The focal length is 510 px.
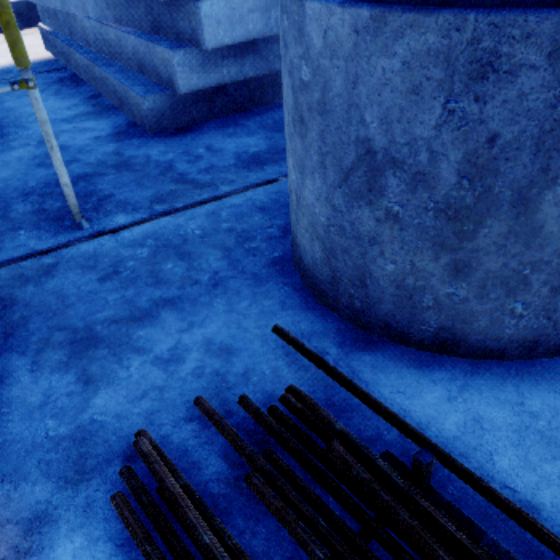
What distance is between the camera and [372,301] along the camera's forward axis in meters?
2.02

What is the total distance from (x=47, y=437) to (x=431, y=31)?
5.74ft

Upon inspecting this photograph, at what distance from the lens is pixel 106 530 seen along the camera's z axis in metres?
1.46

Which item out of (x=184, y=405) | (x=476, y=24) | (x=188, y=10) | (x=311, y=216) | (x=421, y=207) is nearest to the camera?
(x=476, y=24)

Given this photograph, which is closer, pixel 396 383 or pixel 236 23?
pixel 396 383

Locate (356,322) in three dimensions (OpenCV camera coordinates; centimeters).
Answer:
(32, 19, 214)

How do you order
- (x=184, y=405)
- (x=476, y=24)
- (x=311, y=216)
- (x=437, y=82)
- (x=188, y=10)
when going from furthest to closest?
(x=188, y=10) > (x=311, y=216) > (x=184, y=405) > (x=437, y=82) > (x=476, y=24)

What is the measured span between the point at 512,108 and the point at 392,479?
1066mm

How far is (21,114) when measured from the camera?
15.9ft

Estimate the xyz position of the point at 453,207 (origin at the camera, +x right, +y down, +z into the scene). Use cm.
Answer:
(55, -22, 164)

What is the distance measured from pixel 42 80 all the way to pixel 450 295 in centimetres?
550

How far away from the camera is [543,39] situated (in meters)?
1.33

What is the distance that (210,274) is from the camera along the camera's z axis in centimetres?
255

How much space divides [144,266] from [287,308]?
2.71 ft

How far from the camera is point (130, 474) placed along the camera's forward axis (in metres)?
1.49

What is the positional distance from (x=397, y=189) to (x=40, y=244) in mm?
2088

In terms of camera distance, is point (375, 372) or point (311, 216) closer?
point (375, 372)

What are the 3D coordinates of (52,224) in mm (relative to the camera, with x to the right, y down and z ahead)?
(-1334, -305, 3077)

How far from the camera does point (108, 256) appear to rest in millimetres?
2742

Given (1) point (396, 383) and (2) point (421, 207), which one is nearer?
(2) point (421, 207)

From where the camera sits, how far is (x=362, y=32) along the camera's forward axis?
5.07ft

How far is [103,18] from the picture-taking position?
4960 mm

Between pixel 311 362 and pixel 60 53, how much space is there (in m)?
5.88
